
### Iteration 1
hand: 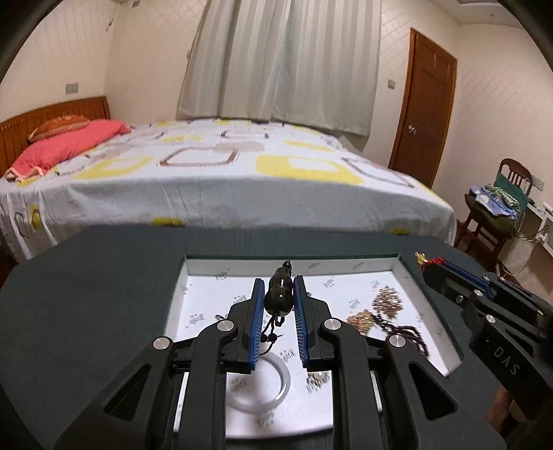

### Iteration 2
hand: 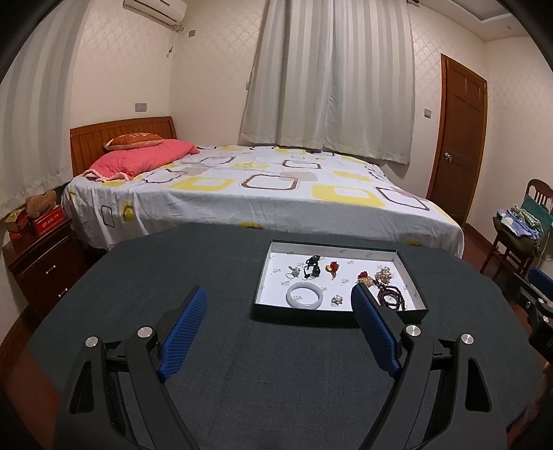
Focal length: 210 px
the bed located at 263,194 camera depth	71 cm
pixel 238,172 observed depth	100 cm
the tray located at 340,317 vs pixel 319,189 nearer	the tray located at 340,317
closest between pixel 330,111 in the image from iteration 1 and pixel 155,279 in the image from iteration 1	pixel 155,279 in the image from iteration 1
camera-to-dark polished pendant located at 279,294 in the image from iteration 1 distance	11 cm
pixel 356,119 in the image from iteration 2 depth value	165 cm
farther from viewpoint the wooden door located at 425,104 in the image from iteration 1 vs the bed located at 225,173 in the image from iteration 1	the wooden door
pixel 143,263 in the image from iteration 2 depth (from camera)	45 cm
